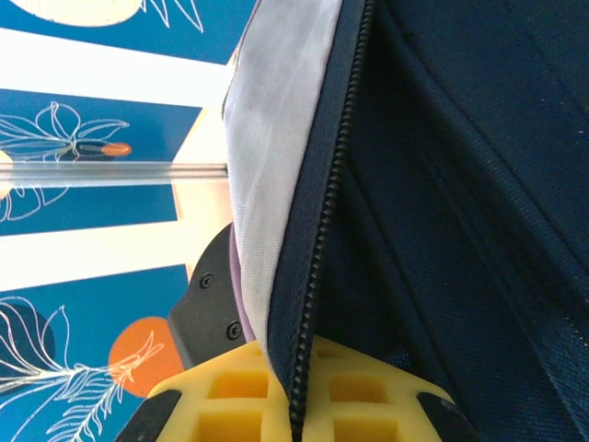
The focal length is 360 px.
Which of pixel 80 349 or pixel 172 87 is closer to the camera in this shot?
pixel 172 87

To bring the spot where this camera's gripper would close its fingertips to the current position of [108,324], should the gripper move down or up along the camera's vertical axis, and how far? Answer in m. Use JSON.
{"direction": "down", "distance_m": 0.182}

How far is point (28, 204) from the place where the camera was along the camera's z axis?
740mm

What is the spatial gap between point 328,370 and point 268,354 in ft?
0.042

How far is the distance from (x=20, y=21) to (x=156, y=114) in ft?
0.859

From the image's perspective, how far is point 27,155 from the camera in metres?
0.710

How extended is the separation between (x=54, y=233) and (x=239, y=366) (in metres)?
0.835

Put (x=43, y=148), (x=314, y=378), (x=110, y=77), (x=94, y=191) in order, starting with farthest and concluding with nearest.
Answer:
(x=94, y=191)
(x=43, y=148)
(x=110, y=77)
(x=314, y=378)

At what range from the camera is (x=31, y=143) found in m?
0.675

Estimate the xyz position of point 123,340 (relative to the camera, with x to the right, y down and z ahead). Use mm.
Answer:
(-354, 250, 753)

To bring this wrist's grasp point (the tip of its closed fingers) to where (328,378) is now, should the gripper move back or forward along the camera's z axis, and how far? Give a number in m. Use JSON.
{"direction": "back", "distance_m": 0.025}

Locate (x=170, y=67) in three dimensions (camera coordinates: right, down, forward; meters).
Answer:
(-0.192, -0.241, 0.565)

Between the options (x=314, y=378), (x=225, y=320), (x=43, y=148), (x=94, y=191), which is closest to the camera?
(x=314, y=378)

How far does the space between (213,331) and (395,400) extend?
7.7 cm

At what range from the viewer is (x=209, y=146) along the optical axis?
854mm

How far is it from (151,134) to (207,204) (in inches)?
10.05

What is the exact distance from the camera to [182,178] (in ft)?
3.041

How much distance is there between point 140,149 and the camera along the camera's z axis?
2.600 feet

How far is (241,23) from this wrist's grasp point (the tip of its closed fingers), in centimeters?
52.5

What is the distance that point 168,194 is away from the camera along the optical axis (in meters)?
0.903

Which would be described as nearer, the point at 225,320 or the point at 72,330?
the point at 225,320

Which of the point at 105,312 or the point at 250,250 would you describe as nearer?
the point at 250,250

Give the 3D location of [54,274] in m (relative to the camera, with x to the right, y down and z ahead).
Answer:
(-0.483, 0.109, 0.727)

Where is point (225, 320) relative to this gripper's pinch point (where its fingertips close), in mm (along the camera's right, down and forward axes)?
(-24, 0, 29)

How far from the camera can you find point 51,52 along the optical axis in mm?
481

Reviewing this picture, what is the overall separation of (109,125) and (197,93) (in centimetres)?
18.5

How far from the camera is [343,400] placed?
0.071 metres
